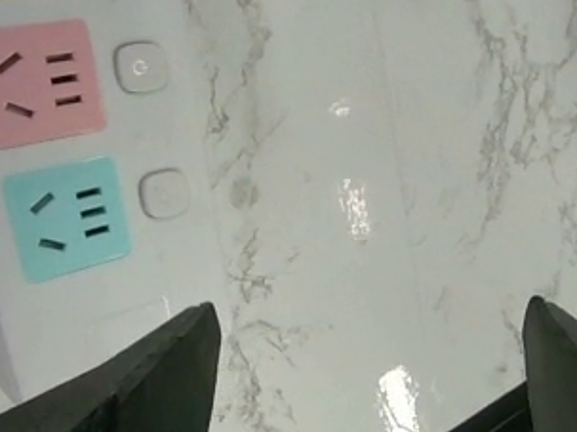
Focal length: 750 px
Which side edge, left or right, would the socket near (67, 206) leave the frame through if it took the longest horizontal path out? Right.
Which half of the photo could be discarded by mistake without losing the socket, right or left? Right.
